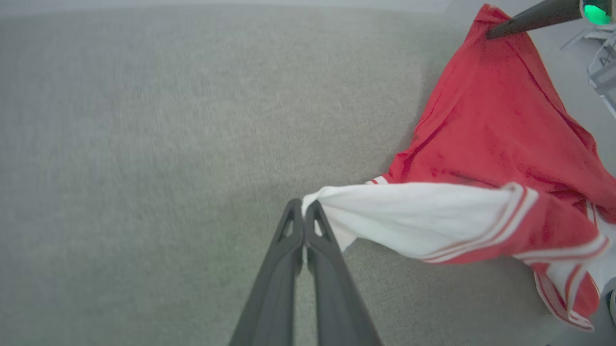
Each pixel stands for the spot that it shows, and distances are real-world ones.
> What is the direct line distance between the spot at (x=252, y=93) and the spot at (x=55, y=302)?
They're about 0.218 m apart.
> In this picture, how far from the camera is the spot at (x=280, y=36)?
It's roughly 0.276 m from the lens.
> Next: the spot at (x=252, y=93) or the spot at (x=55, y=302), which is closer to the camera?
The spot at (x=55, y=302).
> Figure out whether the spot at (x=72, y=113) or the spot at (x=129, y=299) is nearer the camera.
The spot at (x=129, y=299) is closest.
